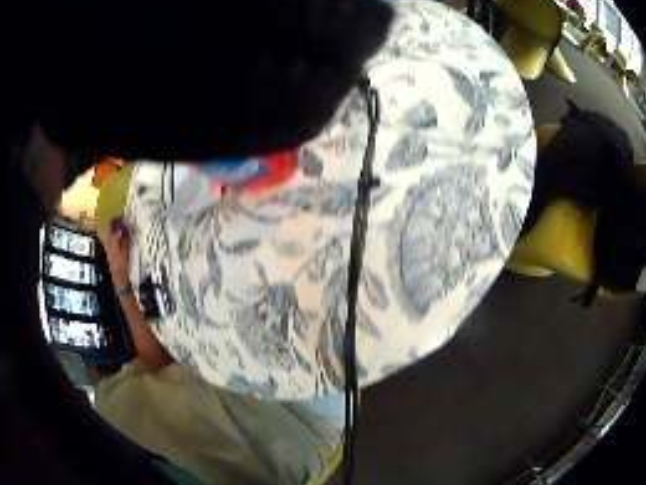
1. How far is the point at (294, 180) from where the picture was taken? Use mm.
Close to 169 mm.
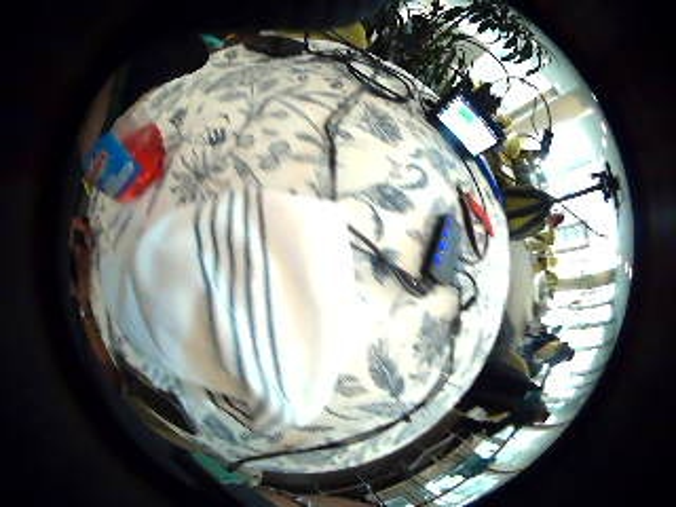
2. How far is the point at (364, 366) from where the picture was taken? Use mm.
Close to 138 mm.
